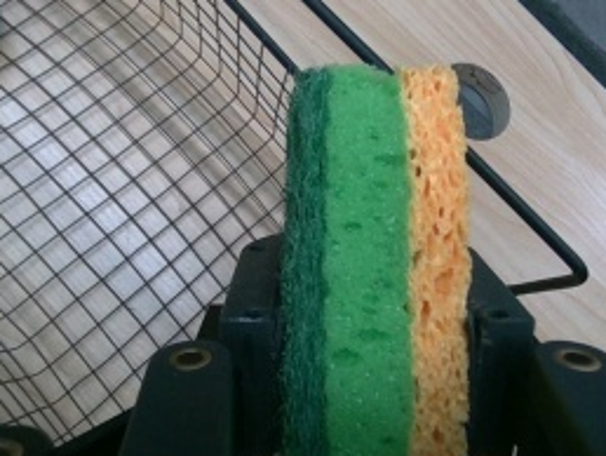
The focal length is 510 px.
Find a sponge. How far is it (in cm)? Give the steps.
Pixel: (376, 262)
Endpoints: (283, 296), (463, 296)
Apparent size = 463 - 283 = 180 px
Physical size ≈ 2.6 cm
Depth = focal length · physical size / apparent size = 510 · 2.6 / 180 = 7.4 cm
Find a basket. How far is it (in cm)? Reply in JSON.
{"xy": [43, 208], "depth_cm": 21.9}
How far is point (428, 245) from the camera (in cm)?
7.2
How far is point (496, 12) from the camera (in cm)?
32.0
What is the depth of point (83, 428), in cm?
20.2
